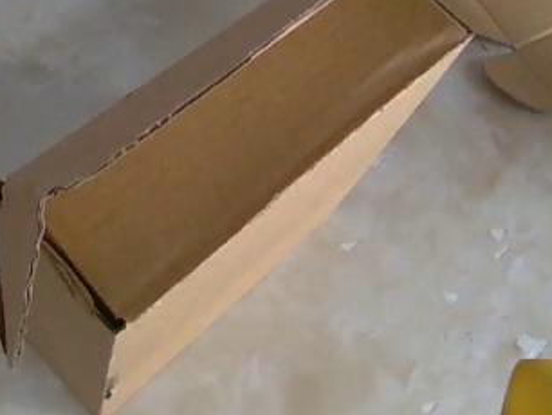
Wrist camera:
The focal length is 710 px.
The distance from the camera to the spot at (x=215, y=184) is 19.0 cm.
In this photo, of the spot at (x=210, y=235) and the spot at (x=536, y=177), the more distant one is the spot at (x=536, y=177).
A string stretched from the spot at (x=536, y=177) to the spot at (x=51, y=260) would measure 30.8 cm.
The spot at (x=219, y=56) lies at roughly 17.8 cm from the camera.
